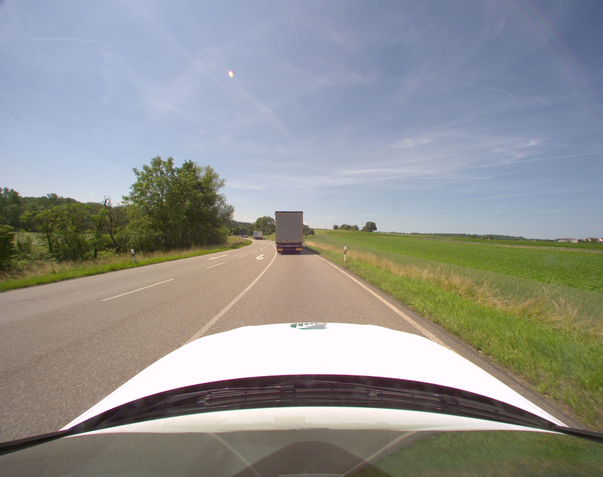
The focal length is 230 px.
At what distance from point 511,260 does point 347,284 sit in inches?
1323

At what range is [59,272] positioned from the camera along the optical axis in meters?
10.8

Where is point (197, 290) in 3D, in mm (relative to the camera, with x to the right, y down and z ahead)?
(-3247, 1587, 6761)

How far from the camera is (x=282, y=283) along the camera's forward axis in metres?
7.71

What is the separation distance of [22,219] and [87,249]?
13.7 feet

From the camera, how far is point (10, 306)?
5.33 metres

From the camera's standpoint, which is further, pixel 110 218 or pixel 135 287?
pixel 110 218

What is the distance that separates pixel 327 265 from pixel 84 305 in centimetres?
956

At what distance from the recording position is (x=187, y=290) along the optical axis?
677 cm

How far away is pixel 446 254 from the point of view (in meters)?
37.3

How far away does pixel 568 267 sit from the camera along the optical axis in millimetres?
23618

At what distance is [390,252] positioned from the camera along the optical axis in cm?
3732

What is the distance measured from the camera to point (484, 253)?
1609 inches

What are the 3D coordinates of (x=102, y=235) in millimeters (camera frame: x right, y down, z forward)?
(-16413, -99, 18228)

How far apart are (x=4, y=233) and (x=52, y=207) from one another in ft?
17.4

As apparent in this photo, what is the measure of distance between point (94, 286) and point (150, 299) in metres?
3.57

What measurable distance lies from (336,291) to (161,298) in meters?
4.63

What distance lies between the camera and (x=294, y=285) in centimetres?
738

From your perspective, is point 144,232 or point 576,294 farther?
point 144,232

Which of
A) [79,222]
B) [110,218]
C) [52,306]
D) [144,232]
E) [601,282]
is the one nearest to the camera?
[52,306]

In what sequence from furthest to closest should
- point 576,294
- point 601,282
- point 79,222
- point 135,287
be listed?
point 79,222
point 601,282
point 576,294
point 135,287

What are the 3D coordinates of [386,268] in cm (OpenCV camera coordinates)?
(385, 148, 1068)

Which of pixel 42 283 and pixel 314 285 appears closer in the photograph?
pixel 314 285
